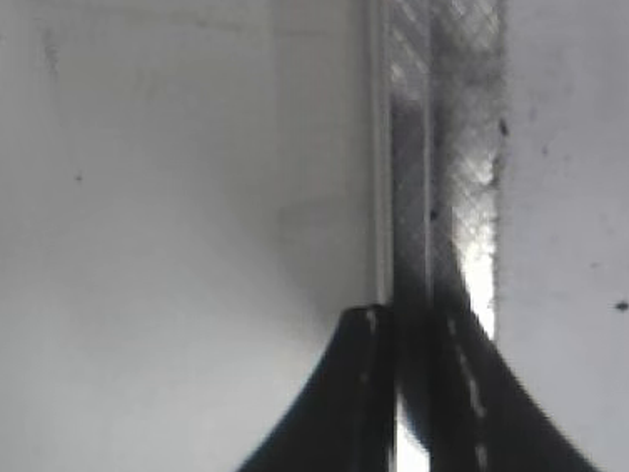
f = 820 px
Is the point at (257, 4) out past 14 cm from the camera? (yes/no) no
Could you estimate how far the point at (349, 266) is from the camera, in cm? 12.8
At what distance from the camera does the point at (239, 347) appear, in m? 0.132
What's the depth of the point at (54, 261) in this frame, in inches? 4.9
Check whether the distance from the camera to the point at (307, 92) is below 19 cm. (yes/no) yes
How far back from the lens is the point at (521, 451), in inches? 3.2
